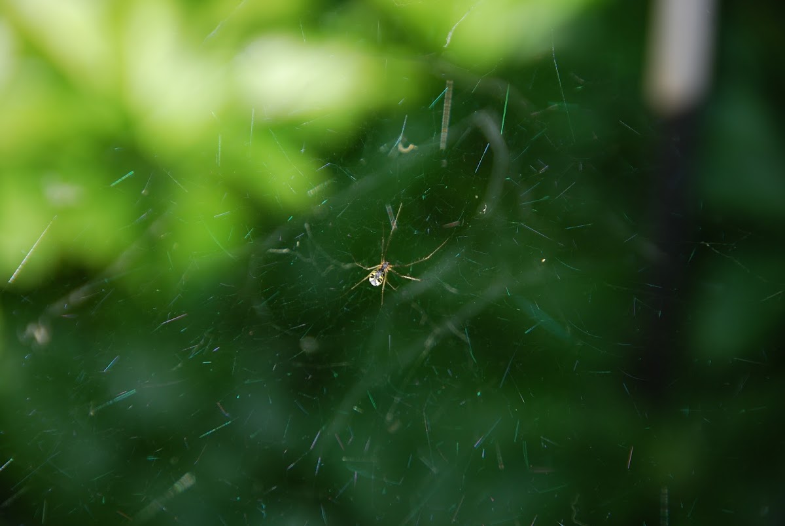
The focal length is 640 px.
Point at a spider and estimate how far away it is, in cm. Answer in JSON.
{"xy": [387, 266], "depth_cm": 11.4}
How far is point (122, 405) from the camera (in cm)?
11.5
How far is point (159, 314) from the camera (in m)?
0.11
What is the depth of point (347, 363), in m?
0.12
